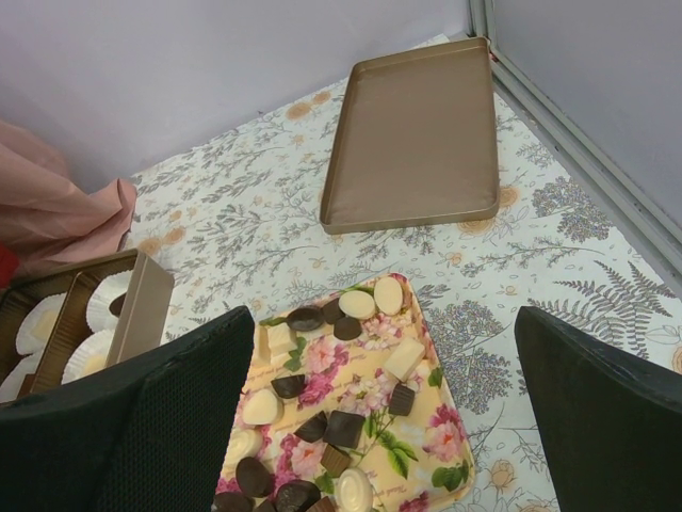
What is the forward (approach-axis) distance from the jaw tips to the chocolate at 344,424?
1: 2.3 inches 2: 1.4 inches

1

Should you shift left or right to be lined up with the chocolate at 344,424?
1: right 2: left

2

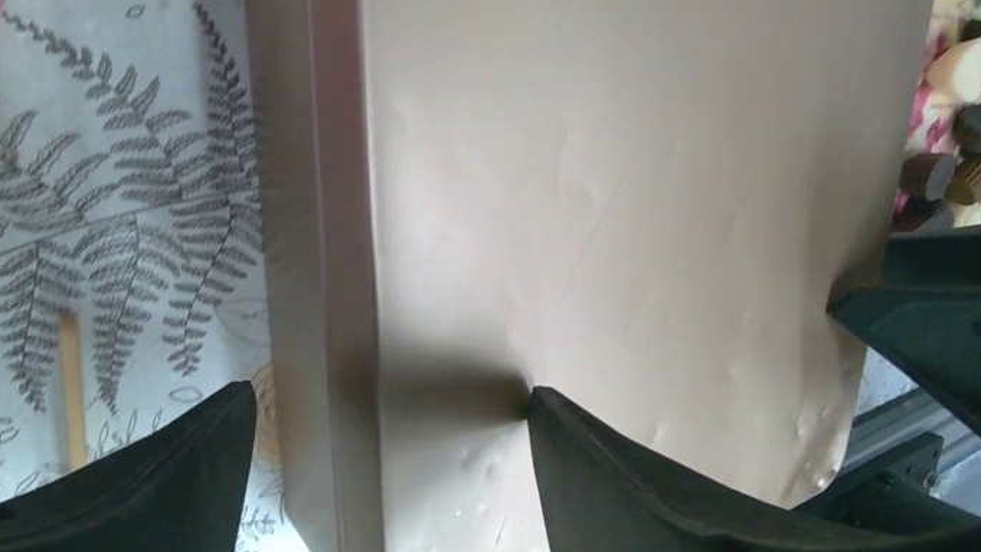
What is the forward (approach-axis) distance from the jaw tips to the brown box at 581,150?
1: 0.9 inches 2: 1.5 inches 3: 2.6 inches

2

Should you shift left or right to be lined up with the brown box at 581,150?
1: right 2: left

1

